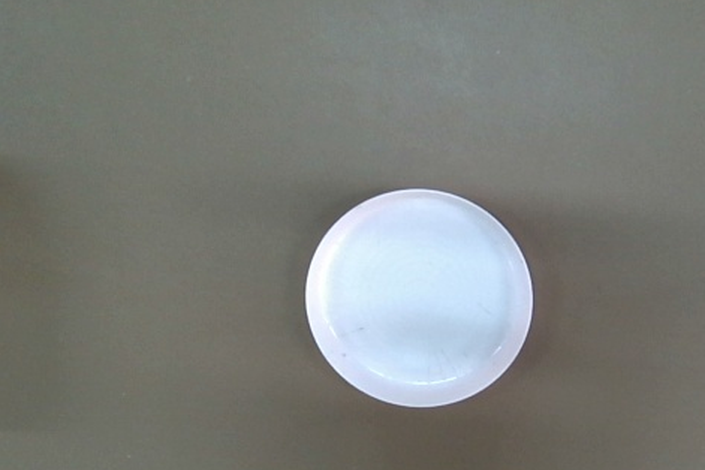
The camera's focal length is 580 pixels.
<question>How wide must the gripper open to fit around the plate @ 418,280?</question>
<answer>18.4 cm</answer>
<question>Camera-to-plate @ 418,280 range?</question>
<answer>47.8 cm</answer>
